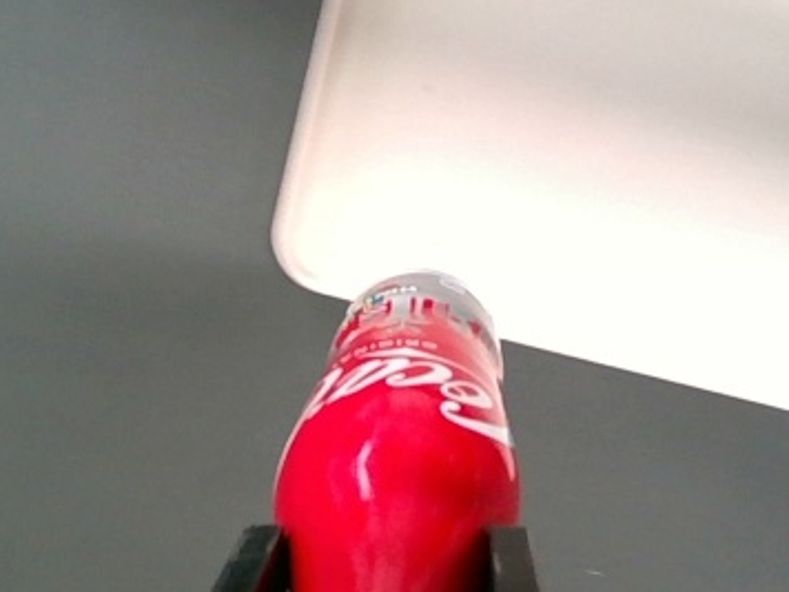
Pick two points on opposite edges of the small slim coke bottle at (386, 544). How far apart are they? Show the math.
True size: about 3.4 cm
Endpoints: (284, 536), (488, 552)
Apparent size = sqrt((488 - 284)^2 + (552 - 536)^2) = 205 px
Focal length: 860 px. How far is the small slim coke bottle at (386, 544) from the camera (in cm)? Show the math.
Depth = focal length * true size / apparent size = 860 * 3.4 / 205 = 14.3 cm
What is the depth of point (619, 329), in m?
0.543
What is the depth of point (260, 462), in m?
0.554
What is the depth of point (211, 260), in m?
0.535
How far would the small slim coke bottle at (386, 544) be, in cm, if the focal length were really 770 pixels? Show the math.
Depth = focal length * true size / apparent size = 770 * 3.4 / 205 = 12.8 cm
